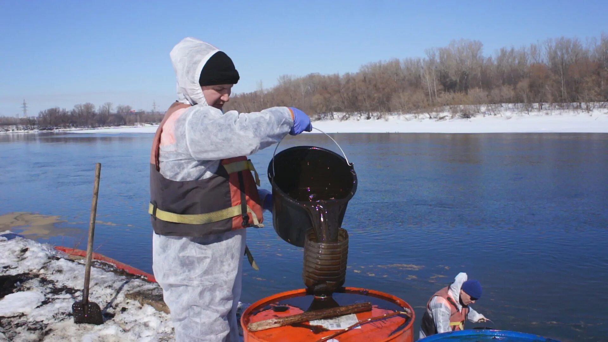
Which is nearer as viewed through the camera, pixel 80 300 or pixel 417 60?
pixel 80 300

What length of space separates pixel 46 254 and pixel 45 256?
0.04m

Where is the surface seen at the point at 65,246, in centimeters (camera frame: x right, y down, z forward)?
(-310, 98, 711)

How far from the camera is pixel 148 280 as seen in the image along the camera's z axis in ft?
14.9

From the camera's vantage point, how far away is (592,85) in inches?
1532

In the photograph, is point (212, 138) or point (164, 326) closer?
point (212, 138)

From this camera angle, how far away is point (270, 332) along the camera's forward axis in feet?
7.95

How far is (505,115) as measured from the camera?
3659 cm

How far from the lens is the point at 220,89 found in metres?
2.35

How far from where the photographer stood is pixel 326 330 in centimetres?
243

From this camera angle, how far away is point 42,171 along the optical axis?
54.7 ft

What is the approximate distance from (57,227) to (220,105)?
697cm

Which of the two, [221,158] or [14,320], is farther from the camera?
[14,320]

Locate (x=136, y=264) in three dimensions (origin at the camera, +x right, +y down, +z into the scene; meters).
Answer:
(-1.90, 1.06, 6.19)

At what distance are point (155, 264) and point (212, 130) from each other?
755 millimetres

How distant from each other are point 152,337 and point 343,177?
1593 millimetres

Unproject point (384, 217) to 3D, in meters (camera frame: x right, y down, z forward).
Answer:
(1.21, 0.70, 8.20)

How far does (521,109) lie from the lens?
3866 centimetres

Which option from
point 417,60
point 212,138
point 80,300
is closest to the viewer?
point 212,138

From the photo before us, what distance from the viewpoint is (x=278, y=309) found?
272 centimetres

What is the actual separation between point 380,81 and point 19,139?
33.7 m

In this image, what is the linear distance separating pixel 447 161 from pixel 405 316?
13539mm

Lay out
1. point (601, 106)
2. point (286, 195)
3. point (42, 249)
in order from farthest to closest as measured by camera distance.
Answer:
point (601, 106)
point (42, 249)
point (286, 195)
